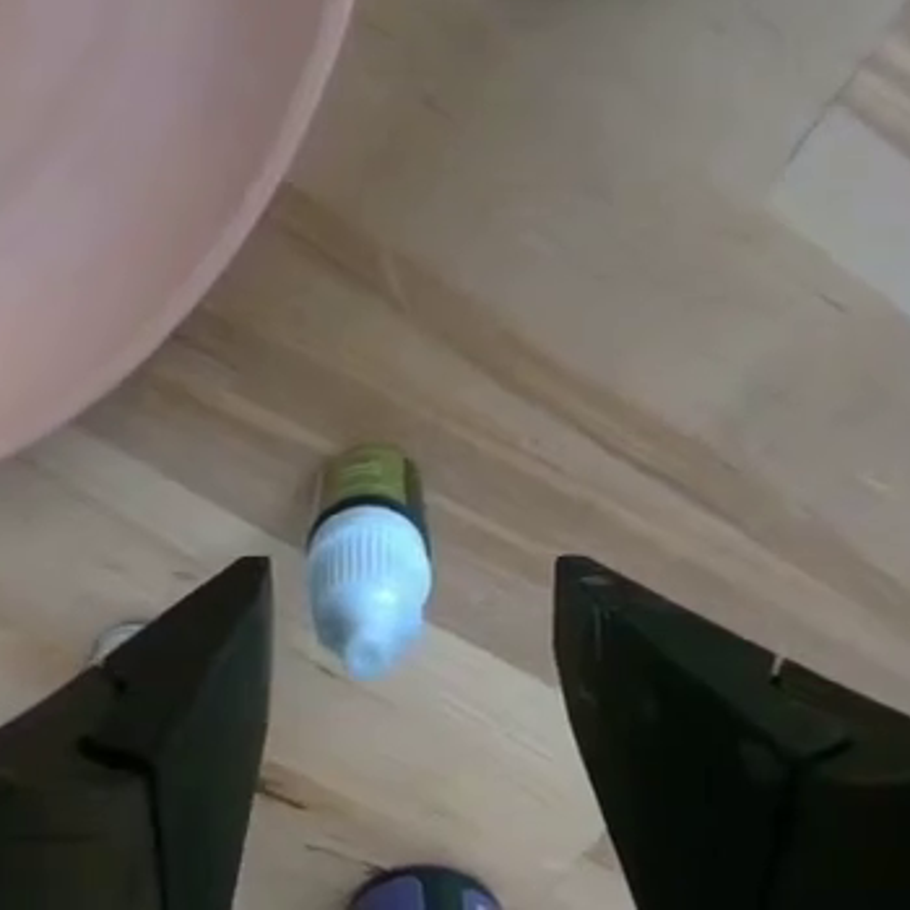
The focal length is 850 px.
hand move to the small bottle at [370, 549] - left: 0.7 cm, up: 0.4 cm and forward: 0.3 cm
